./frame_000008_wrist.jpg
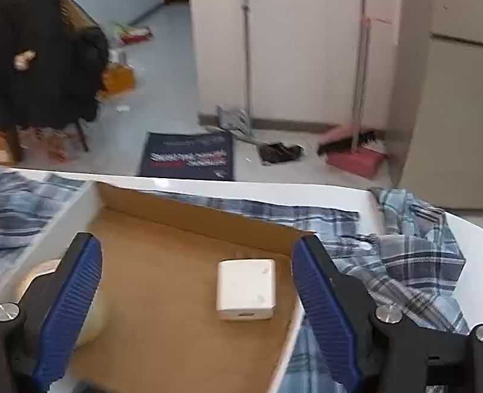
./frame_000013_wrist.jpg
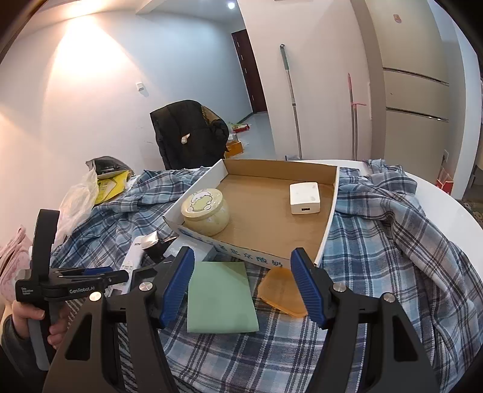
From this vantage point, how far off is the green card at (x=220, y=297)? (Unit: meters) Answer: Approx. 0.178 metres
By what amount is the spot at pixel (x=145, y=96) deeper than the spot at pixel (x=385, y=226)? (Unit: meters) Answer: Approx. 1.451 metres
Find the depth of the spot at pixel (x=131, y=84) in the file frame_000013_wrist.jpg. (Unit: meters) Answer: Approx. 1.448 metres
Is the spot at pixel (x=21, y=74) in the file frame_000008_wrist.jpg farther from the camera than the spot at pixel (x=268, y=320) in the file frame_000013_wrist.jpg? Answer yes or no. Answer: Yes
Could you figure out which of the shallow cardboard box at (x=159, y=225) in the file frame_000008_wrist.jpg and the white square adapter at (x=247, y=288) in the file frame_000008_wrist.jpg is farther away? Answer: The shallow cardboard box
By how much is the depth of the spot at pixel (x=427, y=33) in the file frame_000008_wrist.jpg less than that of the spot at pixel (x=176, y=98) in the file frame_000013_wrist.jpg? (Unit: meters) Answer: 1.106 metres
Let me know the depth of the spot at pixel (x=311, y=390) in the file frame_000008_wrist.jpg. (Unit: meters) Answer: Approx. 0.253 metres
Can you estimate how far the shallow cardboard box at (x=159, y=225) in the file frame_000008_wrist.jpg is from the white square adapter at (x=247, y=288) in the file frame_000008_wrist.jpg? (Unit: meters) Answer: Approx. 0.125 metres
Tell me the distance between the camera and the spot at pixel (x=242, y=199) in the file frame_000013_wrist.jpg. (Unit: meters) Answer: Approx. 0.327 metres
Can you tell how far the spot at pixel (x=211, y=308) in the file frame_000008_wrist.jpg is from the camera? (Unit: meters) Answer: Approx. 0.308 metres
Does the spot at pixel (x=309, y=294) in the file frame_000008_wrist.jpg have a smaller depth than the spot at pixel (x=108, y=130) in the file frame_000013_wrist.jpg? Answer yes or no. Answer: Yes
